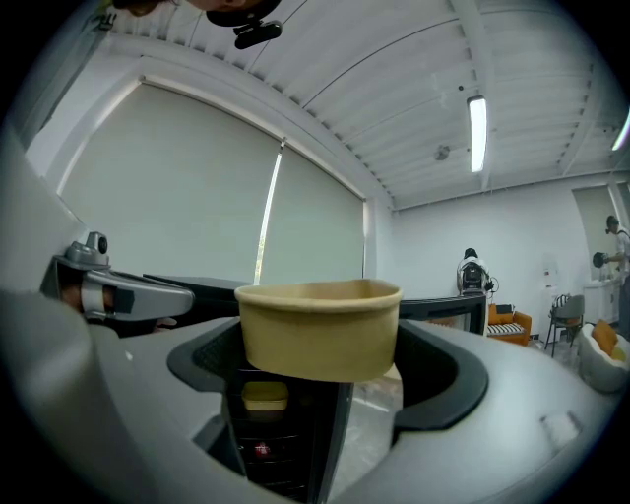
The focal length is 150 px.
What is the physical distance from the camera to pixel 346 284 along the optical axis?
0.193 metres

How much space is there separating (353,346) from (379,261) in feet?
8.089

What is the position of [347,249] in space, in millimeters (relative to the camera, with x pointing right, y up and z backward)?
(444, -13, -2100)

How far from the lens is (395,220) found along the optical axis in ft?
9.984

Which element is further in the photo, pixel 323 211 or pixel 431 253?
pixel 431 253

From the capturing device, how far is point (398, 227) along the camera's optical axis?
296.7 centimetres

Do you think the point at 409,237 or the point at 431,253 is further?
the point at 409,237

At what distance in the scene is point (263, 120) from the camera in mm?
1186

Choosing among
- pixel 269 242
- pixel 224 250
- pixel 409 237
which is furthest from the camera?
pixel 409 237

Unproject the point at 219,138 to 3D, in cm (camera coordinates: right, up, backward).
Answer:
(-86.0, 96.9, -98.1)

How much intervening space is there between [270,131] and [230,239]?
4.012 ft

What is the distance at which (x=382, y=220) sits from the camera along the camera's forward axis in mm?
2594

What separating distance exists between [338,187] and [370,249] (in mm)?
1115

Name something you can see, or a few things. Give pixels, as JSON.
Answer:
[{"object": "fridge", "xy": [272, 444]}, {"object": "container", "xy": [320, 331]}]

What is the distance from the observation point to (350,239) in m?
2.175

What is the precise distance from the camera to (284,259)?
4.540 feet

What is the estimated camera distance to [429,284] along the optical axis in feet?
7.517

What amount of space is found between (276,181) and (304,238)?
0.655m
